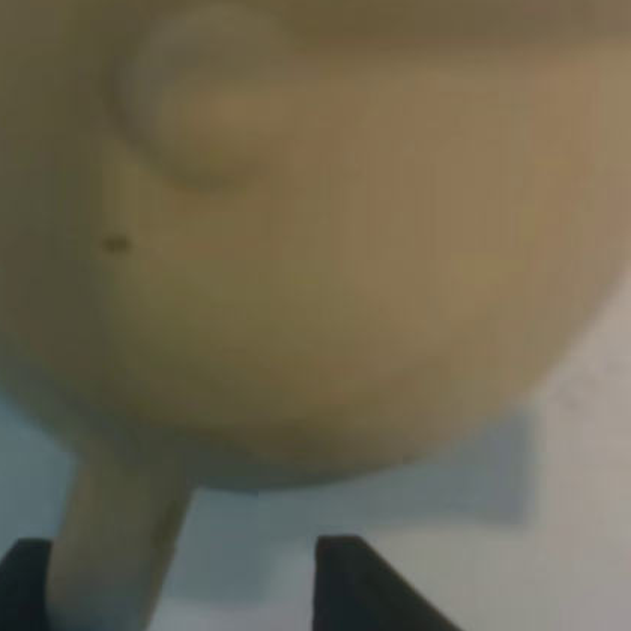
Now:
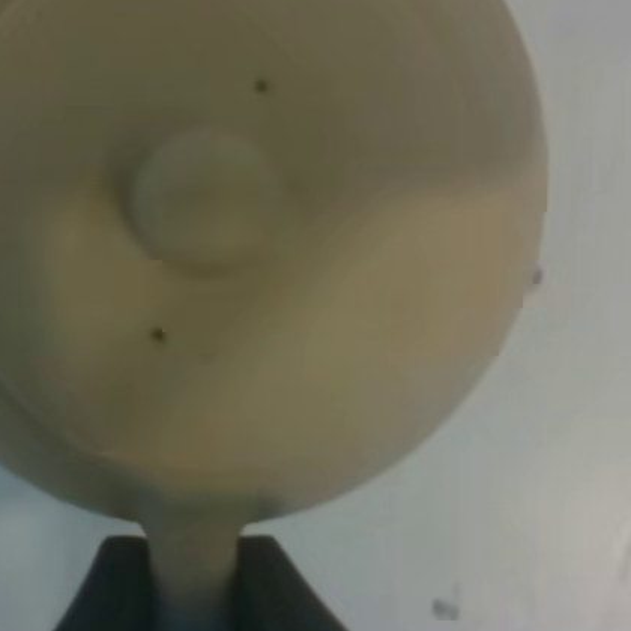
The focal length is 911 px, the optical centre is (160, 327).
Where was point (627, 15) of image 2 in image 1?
out of view
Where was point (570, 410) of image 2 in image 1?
out of view
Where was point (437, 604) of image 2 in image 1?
out of view
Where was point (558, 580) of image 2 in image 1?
out of view
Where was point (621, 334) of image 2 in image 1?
out of view
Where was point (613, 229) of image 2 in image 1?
out of view
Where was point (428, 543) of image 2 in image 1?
out of view
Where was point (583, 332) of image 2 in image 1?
out of view
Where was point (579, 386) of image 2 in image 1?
out of view
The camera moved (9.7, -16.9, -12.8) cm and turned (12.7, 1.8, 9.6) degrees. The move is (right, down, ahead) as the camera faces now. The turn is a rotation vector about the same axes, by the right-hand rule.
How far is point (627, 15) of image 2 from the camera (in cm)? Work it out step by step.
Same point in image 1: out of view, so can't triangulate
Estimated depth ≈ 24.8 cm
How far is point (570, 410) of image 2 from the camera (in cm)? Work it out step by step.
Same point in image 1: out of view, so can't triangulate
Estimated depth ≈ 25.7 cm
